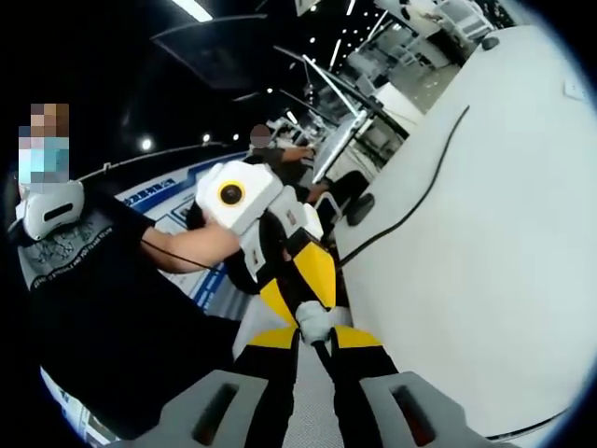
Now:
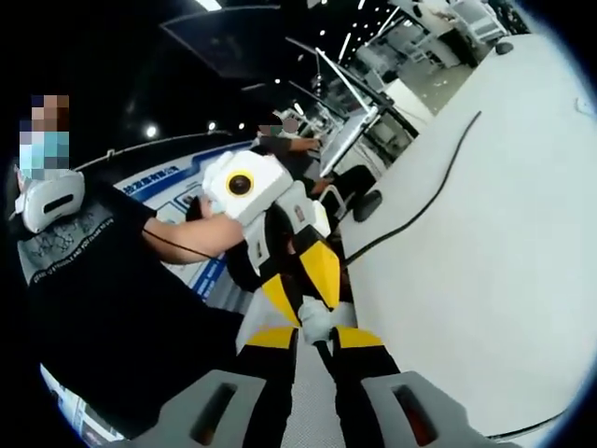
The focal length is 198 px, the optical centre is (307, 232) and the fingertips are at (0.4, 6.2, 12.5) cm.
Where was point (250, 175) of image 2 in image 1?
[241, 184]
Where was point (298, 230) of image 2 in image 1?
[290, 233]
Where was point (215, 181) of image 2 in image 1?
[208, 192]
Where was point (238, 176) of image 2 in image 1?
[229, 186]
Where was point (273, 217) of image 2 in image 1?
[267, 224]
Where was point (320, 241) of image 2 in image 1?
[312, 242]
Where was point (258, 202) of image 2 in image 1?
[251, 210]
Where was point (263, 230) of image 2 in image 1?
[258, 237]
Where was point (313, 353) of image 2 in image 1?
[312, 353]
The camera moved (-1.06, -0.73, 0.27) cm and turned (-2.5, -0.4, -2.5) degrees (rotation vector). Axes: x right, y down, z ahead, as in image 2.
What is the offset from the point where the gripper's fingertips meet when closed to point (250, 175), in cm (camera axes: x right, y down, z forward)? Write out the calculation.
Same point in image 1: (241, 184)
Lens distortion: too large to triangulate
Estimated depth ≈ 17.3 cm
Right of the camera ≈ -5.3 cm
Down from the camera ≈ -5.3 cm
Offset = (right, down, depth) − fingertips = (-5.3, -5.3, 17.3) − (0.4, 6.2, 12.5) = (-5.7, -11.5, 4.8) cm
Between the fingers? no
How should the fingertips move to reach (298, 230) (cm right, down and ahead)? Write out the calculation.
Same point in image 1: (290, 233)
Lens distortion: small
Corrected for the turn = (290, 233) rotated by (2.5, 0.4, 2.5) degrees = (292, 224)
Parallax in x = 292 − 298 = -6 px, too small to triangulate
Estimated depth ≈ 16.9 cm
Right of the camera = (x − centre x) × depth / focal length = (298 − 307) × 16.9 / 198 = -0.8 cm
Down from the camera = (y − centre y) × depth / focal length = (230 − 232) × 16.9 / 198 = -0.2 cm
Offset = (right, down, depth) − fingertips = (-0.8, -0.2, 16.9) − (0.4, 6.2, 12.5) = (-1.2, -6.4, 4.4) cm
Between the fingers? no
